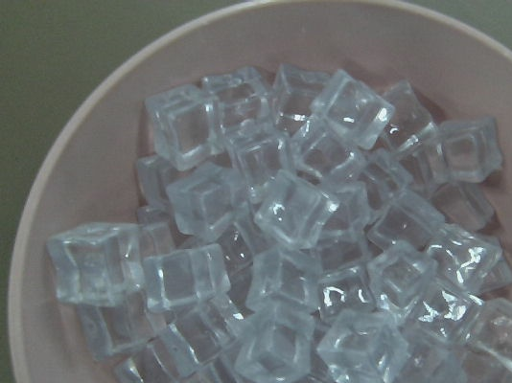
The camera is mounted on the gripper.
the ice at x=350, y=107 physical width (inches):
1
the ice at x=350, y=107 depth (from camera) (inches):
7
